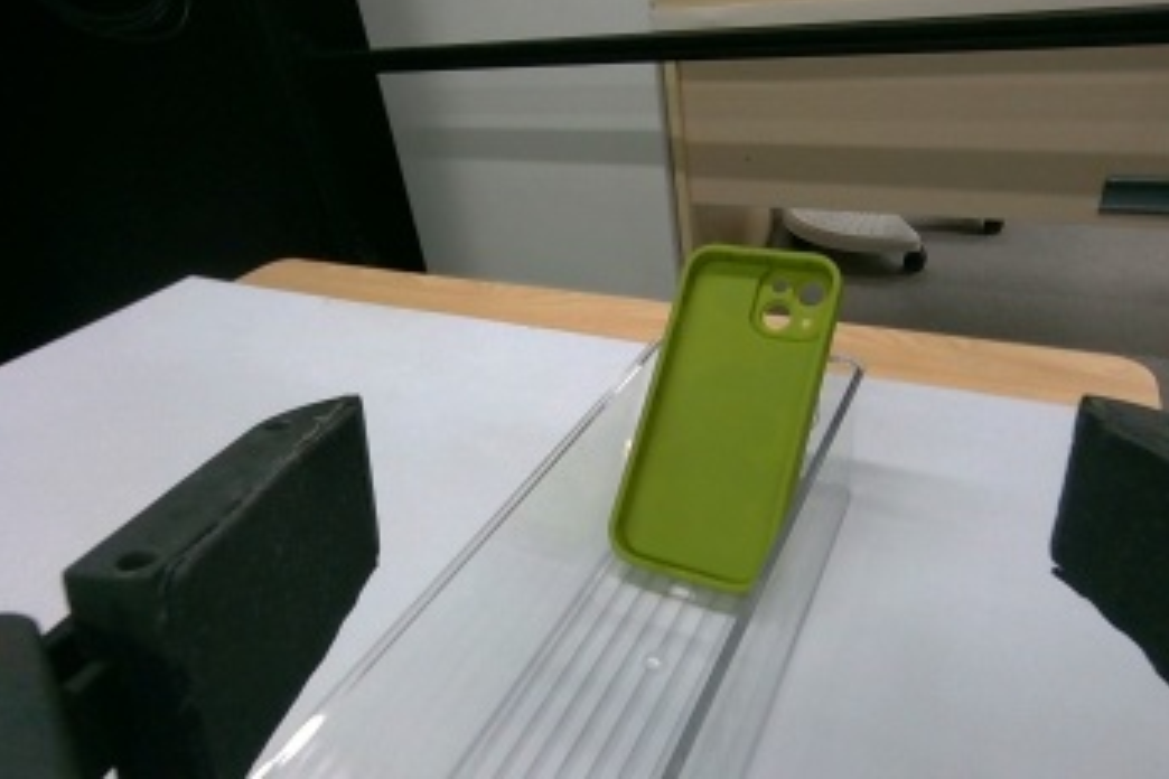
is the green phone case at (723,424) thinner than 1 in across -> nope
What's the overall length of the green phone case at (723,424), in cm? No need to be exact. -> That's around 15 cm.
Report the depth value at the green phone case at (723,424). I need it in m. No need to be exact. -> I'd say 0.33 m.
